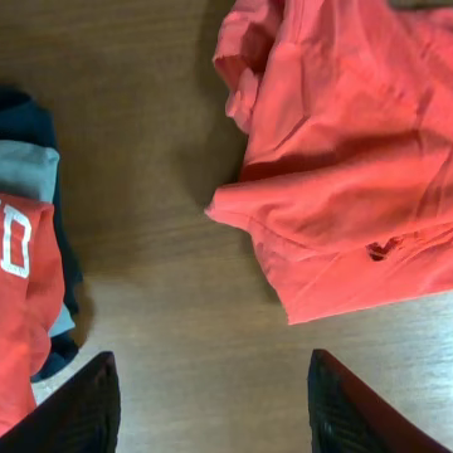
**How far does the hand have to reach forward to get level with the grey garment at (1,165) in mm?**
In the pointing direction, the distance still to close between the jaws and the grey garment at (1,165) is 197 millimetres.

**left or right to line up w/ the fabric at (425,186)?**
In the photo, the fabric at (425,186) is found to the right of the gripper.

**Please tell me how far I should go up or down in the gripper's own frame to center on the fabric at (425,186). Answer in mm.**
The gripper's vertical error to the fabric at (425,186), expressed in its own frame, is 43 millimetres down.

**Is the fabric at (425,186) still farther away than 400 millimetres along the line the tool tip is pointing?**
no

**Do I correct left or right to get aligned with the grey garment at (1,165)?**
To reach the grey garment at (1,165), the hand has to go left.

